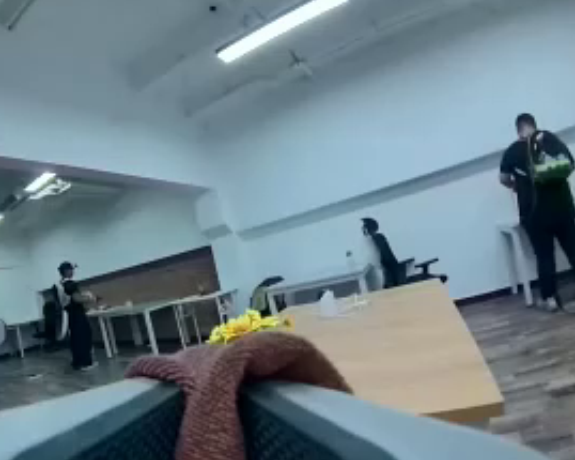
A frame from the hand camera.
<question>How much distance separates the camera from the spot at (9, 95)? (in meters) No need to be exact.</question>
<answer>About 1.74 m.</answer>
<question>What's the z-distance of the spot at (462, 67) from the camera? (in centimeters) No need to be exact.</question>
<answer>About 317 cm.</answer>
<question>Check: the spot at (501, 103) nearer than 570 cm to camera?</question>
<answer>Yes.</answer>
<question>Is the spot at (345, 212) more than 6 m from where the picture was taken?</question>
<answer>No.</answer>
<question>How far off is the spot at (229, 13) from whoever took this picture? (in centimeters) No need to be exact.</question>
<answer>About 268 cm.</answer>
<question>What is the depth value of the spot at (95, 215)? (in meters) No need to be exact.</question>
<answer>About 5.10 m.</answer>
